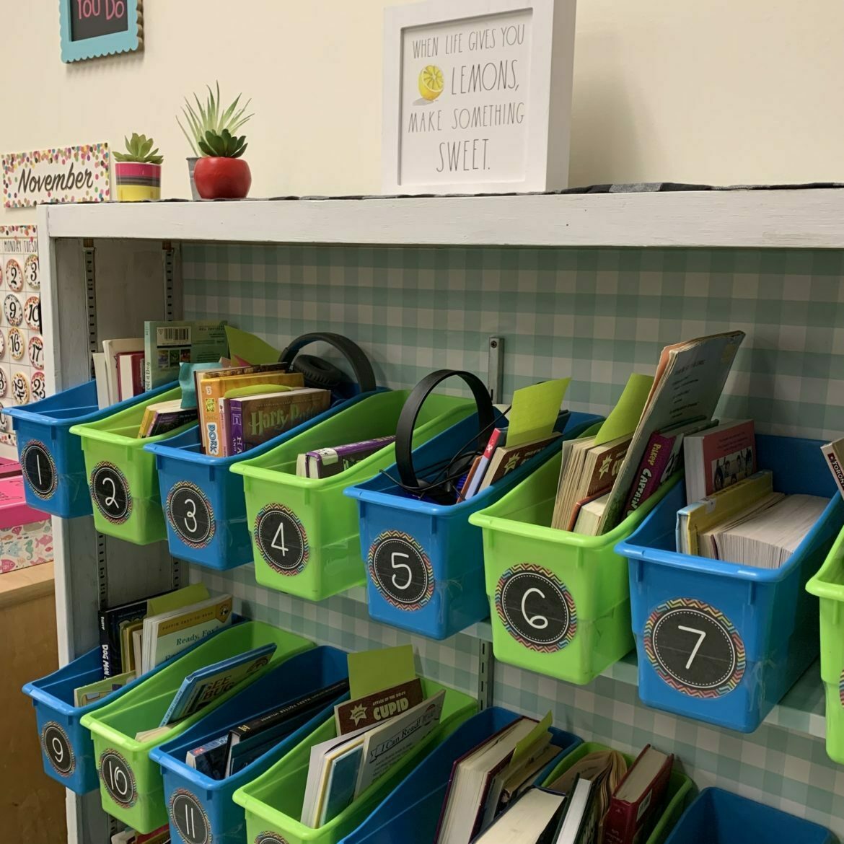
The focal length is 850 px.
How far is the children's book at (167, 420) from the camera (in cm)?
137.8
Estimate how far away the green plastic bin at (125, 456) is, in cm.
136.7
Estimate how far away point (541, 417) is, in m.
1.042
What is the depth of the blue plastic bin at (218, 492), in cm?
125.5
